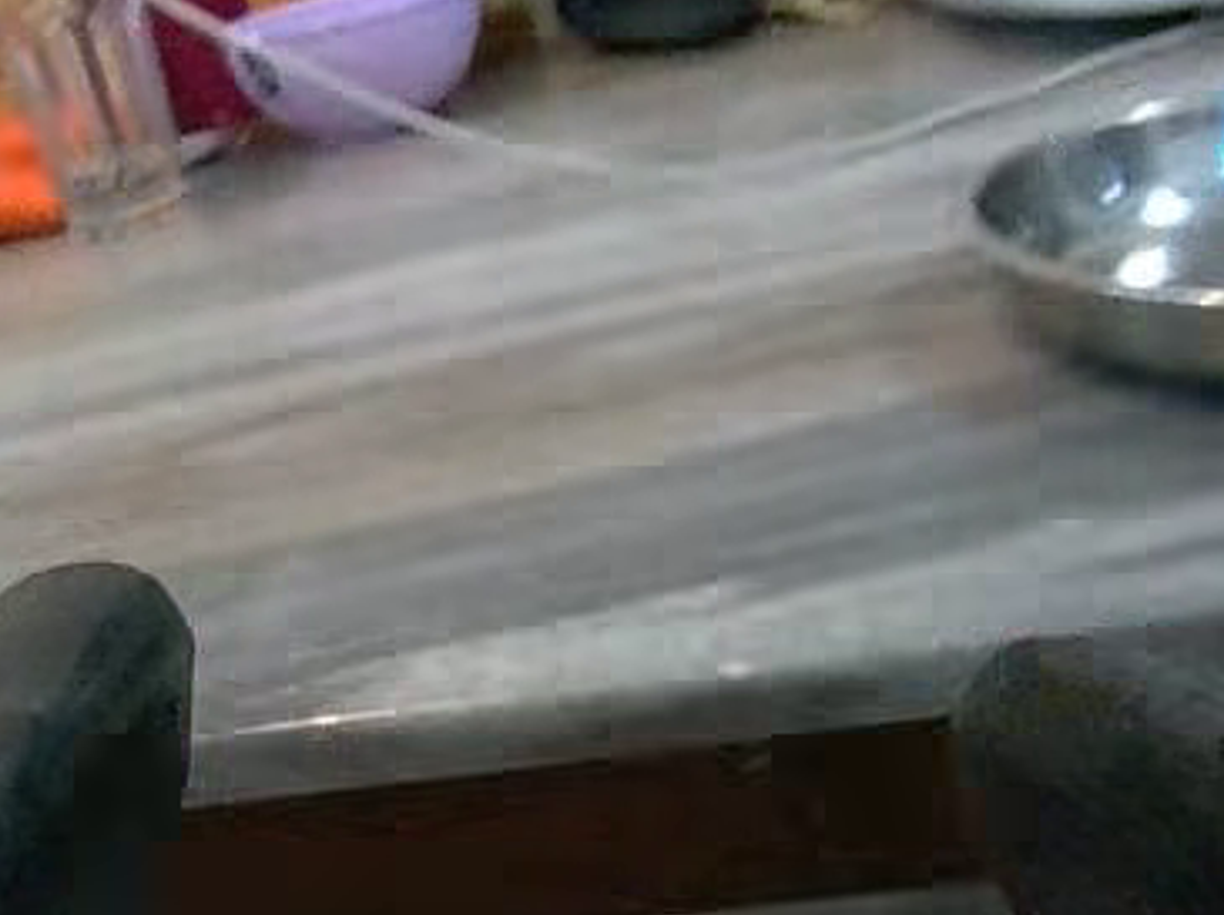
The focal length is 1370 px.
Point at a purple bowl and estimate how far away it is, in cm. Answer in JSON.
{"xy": [394, 35], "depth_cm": 68.0}
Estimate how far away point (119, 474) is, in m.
0.388
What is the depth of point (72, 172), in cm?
63.8
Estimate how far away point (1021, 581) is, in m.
0.251
